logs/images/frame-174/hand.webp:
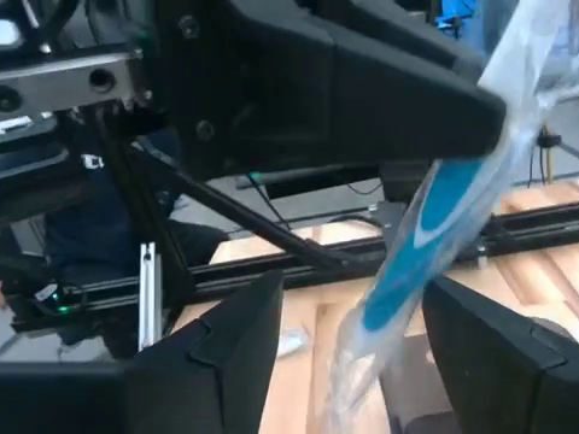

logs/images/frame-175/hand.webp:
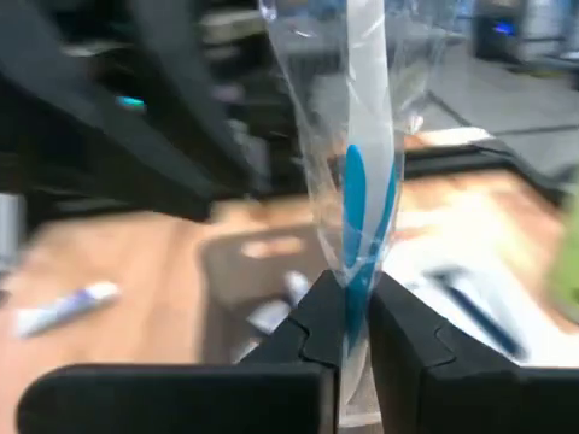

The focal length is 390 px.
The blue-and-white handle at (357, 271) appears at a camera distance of 88 millimeters.
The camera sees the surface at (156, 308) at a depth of 430 millimeters.
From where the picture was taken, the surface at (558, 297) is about 356 millimeters away.
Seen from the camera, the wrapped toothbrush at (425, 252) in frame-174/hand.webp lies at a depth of 93 millimeters.
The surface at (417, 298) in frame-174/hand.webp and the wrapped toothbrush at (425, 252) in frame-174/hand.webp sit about 16 millimeters from each other.
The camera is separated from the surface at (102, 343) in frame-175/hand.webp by 398 millimeters.
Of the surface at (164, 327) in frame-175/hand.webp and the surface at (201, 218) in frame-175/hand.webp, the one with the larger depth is the surface at (164, 327) in frame-175/hand.webp.
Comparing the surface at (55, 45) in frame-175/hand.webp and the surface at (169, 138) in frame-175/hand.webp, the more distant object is the surface at (169, 138) in frame-175/hand.webp.
